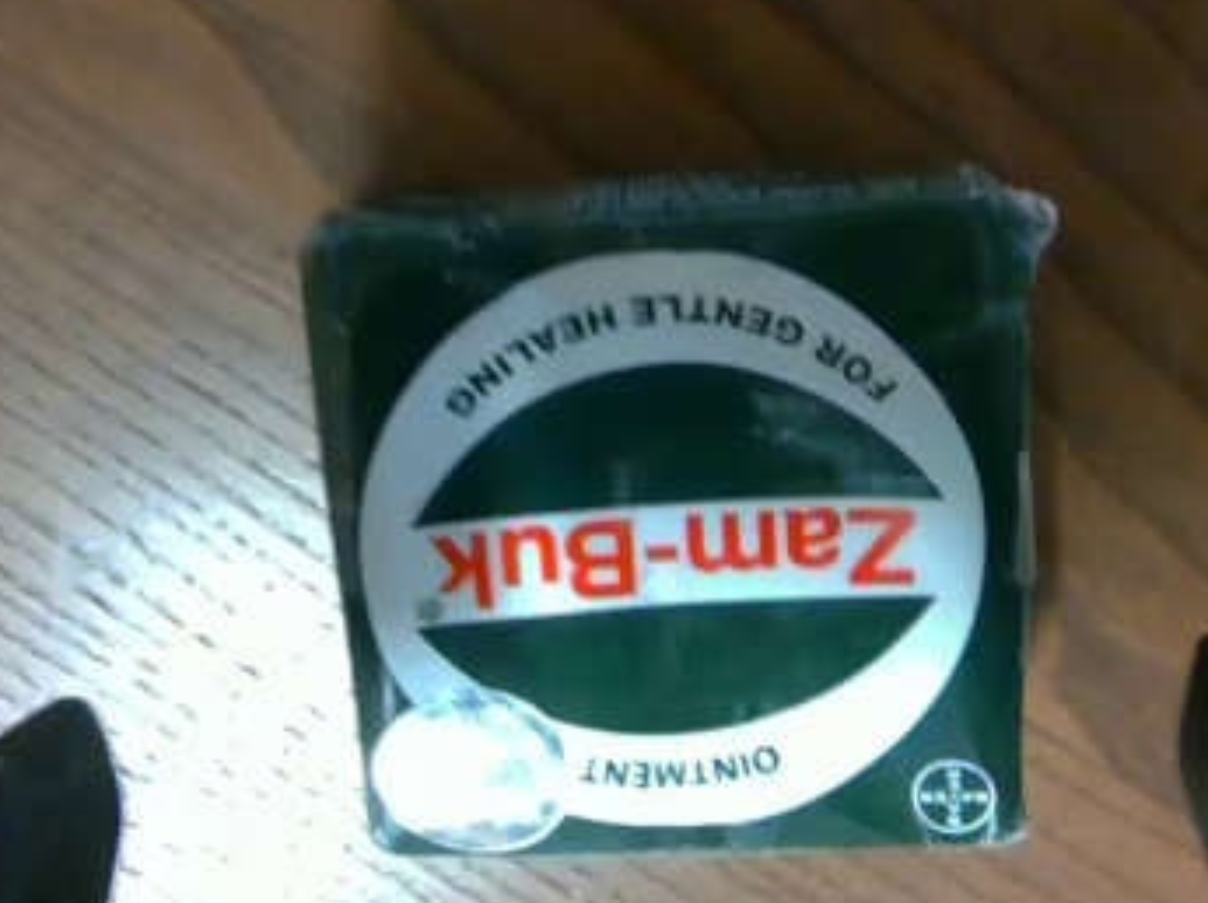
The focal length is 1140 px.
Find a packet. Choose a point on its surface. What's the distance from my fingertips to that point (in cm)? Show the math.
Where the fingertips would meet: at (607, 766), depth: about 9.5 cm
Packet: at (670, 376), depth: about 10.1 cm
Forward = object depth - fingertip depth = 10.1 - 9.5 = 0.6 cm
Right of the fingertips: about 0.6 cm
Down from the fingertips: about -3.2 cm
Straight-line distance = sqrt(forward^2 + right^2 + down^2) = sqrt(0.6^2 + 0.6^2 + (-3.2)^2) = 3.3 cm
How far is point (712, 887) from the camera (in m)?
0.140
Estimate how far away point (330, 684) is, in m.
0.136
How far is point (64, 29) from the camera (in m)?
0.119
